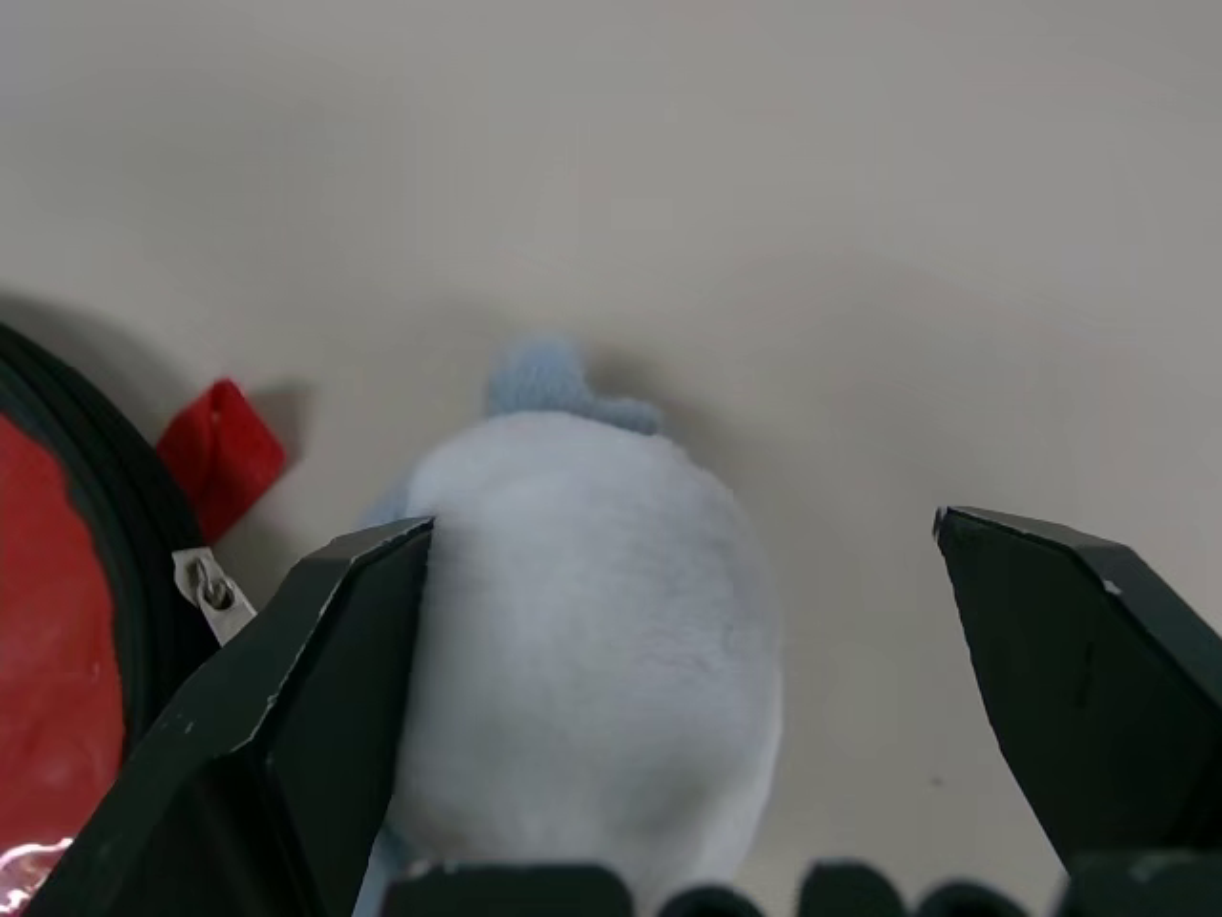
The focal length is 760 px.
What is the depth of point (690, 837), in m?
0.088
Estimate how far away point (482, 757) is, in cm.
8.5
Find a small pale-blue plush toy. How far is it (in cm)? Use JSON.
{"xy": [583, 633], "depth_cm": 8.9}
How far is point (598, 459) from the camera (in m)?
0.101
